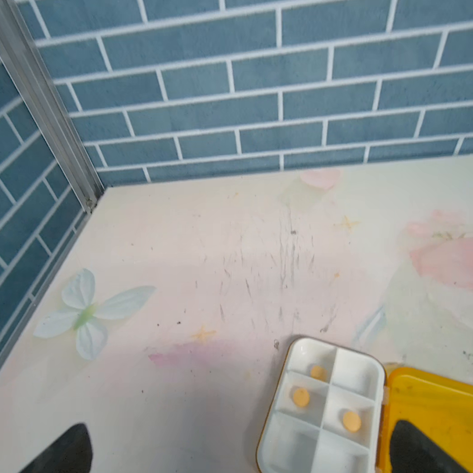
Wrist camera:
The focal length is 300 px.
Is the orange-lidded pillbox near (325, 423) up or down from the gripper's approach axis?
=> down
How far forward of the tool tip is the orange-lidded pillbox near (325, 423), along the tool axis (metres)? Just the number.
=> 0.071
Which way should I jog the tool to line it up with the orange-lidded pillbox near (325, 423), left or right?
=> right
